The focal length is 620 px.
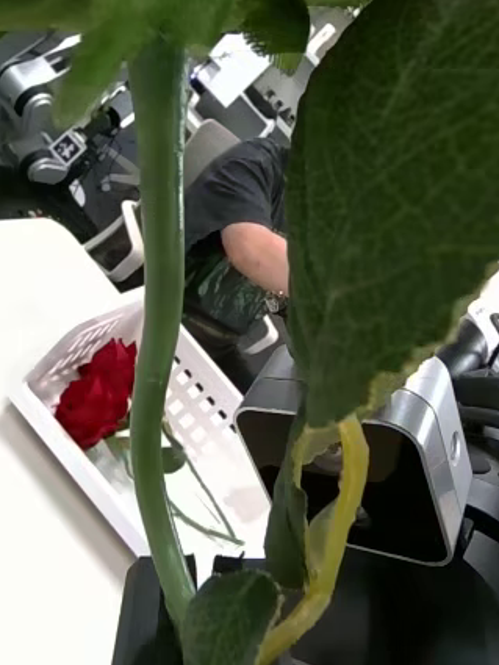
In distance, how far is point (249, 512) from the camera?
0.884m

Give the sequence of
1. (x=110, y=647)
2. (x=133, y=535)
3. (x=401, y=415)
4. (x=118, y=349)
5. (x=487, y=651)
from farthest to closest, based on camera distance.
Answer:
(x=118, y=349)
(x=133, y=535)
(x=110, y=647)
(x=487, y=651)
(x=401, y=415)

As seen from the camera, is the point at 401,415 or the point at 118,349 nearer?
the point at 401,415

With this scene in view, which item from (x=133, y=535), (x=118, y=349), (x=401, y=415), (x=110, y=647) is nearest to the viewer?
(x=401, y=415)

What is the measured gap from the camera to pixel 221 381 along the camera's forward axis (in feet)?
2.844

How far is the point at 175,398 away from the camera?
88.0cm

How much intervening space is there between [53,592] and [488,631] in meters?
0.504

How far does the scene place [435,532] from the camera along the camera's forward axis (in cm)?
12.6

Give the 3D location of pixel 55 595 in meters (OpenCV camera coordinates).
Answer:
(-0.175, 0.236, 0.564)

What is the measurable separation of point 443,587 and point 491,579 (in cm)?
1.2

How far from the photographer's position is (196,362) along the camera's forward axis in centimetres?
86.8

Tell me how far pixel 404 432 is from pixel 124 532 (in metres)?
0.586

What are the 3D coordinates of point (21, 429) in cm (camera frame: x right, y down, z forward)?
(-24.5, 10.4, 65.6)

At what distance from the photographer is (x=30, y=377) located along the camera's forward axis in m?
0.657

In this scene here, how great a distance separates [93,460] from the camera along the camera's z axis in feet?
2.301

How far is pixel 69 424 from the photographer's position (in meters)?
0.659

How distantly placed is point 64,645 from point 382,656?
475 mm

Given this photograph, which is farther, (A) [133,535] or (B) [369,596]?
(A) [133,535]

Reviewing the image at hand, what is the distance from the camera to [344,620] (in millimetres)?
159

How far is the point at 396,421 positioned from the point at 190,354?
76.3cm

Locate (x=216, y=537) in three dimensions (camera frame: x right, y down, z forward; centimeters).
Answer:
(-4.3, 25.6, 79.9)

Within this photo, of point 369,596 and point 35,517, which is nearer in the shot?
point 369,596

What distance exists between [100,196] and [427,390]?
10.691 feet
